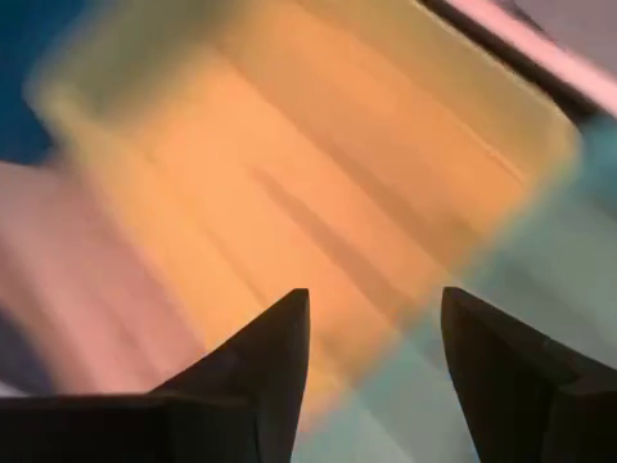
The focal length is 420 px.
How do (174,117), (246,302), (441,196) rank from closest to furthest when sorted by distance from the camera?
(441,196), (246,302), (174,117)

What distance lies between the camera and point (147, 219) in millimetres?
315

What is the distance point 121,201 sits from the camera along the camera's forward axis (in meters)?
0.326

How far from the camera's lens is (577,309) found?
0.208m

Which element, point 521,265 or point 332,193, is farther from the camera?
point 332,193

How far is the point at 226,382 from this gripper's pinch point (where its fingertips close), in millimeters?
56

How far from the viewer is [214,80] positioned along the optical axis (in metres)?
0.319

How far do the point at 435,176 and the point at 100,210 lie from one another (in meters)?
0.252

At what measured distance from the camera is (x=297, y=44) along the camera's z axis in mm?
301

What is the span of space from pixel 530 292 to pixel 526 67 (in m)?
0.128

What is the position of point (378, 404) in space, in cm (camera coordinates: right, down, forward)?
(4.0, 9.8, 23.3)

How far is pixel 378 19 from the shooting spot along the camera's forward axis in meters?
0.249

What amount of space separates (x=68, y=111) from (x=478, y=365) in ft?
0.933

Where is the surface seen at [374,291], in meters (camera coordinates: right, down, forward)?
(0.040, 0.036, 0.247)

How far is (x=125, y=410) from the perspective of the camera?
36 millimetres

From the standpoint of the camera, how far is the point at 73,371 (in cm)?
30.8

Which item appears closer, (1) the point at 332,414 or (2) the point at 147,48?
(1) the point at 332,414

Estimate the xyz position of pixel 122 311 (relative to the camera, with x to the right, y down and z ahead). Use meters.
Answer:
(-0.132, 0.057, 0.305)

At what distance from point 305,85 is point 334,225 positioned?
104 mm

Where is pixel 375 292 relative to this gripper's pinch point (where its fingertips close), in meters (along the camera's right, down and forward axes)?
(0.023, 0.018, 0.138)

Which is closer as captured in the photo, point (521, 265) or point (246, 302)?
point (521, 265)

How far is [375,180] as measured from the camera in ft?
0.856

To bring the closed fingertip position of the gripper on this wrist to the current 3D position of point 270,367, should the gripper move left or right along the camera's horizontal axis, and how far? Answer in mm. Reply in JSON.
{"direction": "left", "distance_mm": 24}

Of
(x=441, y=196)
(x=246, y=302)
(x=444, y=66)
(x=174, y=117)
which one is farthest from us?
(x=174, y=117)

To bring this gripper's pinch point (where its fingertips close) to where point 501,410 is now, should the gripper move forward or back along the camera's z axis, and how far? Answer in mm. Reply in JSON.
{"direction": "back", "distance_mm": 38}

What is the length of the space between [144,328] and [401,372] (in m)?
0.178

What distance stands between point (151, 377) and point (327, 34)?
0.873ft
